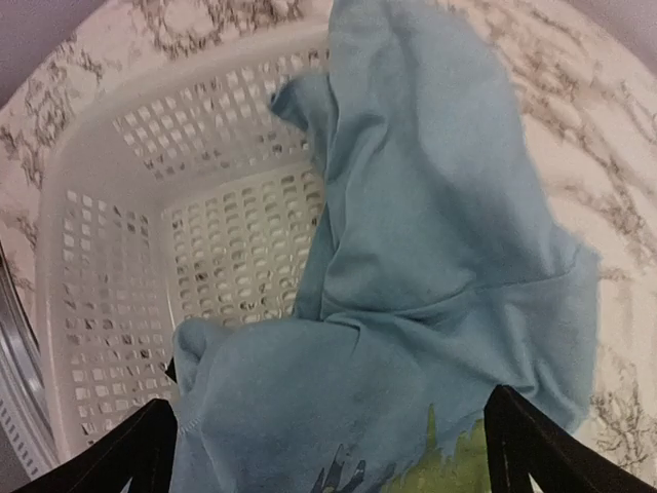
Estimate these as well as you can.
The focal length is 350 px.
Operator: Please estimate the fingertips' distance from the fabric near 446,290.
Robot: About 0.095 m straight-line.
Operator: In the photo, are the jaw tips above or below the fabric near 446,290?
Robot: The jaw tips appear below the fabric near 446,290 in the photo.
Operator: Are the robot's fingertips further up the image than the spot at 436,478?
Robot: Yes.
